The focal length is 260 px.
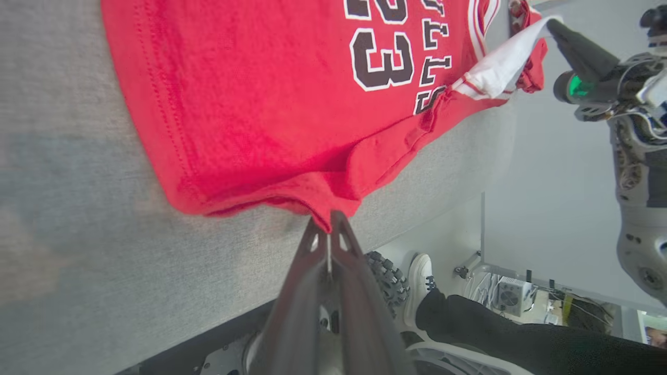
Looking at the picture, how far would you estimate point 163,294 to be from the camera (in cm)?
13.9

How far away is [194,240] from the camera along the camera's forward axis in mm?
146

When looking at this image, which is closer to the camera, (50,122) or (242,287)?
(50,122)

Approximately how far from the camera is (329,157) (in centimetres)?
18.7

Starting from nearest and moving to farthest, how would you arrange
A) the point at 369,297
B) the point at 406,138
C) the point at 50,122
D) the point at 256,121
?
1. the point at 369,297
2. the point at 50,122
3. the point at 256,121
4. the point at 406,138

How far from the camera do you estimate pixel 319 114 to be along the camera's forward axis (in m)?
0.18

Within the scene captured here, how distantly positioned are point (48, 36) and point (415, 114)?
0.25 m

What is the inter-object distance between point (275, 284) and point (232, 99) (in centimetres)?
13.6

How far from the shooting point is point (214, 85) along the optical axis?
0.13 m

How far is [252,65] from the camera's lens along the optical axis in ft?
0.46

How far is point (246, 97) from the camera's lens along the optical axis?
0.463 ft

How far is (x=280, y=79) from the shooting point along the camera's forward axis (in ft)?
0.50

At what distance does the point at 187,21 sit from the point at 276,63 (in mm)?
49

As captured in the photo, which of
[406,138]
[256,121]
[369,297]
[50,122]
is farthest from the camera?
[406,138]

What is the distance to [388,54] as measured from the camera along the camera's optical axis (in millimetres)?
212

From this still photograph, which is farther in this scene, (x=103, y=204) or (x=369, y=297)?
(x=103, y=204)

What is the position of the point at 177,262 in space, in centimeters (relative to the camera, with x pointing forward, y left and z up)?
(14.2, 8.5, -4.6)

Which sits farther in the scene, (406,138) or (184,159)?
(406,138)

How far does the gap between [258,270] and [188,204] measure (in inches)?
2.98

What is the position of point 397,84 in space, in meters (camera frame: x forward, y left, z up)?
(0.227, -0.058, 0.085)

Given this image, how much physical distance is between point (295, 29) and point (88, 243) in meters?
0.15

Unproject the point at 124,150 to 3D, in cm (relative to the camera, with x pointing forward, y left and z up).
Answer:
(11.5, 9.4, 1.4)

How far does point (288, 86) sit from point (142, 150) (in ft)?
0.28
